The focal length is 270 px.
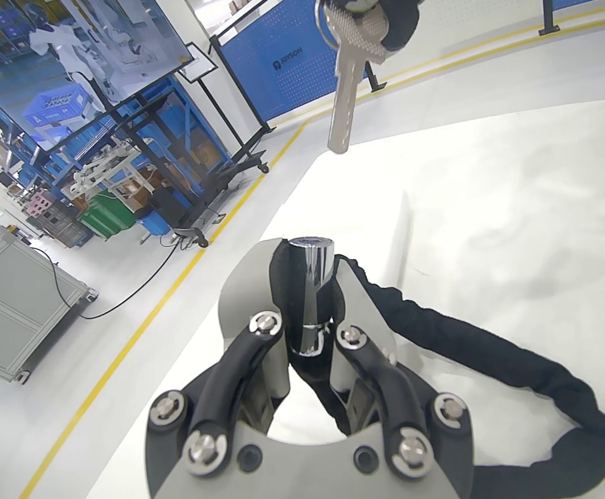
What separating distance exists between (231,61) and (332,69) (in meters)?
1.180

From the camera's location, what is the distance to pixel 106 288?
2.510 m

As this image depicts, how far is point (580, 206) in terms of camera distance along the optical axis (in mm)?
269

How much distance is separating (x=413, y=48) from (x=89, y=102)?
258.9 centimetres

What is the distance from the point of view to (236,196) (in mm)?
2497

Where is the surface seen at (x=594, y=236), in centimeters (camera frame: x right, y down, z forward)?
(28.2, -1.4, 24.0)

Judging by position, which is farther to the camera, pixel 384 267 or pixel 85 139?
pixel 85 139

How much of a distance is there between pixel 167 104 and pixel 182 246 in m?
1.513

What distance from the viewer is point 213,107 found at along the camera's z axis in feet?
10.045

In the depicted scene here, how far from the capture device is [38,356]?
7.355 feet

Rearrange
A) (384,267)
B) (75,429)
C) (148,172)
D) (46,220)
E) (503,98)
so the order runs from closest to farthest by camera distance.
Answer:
(384,267) < (75,429) < (503,98) < (148,172) < (46,220)

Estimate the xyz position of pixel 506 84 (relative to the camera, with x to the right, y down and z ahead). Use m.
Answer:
(1.259, -1.026, 1.624)

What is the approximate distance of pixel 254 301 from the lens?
10.3 centimetres

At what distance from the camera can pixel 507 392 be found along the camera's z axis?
0.632ft

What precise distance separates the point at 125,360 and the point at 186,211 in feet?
3.939

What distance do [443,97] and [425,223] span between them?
204.0 centimetres

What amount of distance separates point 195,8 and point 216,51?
531mm

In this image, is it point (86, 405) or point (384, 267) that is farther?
point (86, 405)

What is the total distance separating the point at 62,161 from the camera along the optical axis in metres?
3.750

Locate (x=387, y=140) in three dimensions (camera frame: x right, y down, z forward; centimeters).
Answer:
(17.2, -22.1, 55.8)

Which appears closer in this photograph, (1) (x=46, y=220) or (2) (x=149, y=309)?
(2) (x=149, y=309)

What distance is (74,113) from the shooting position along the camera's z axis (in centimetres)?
166.5

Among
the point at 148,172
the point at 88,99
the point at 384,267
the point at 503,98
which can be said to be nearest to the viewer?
the point at 384,267
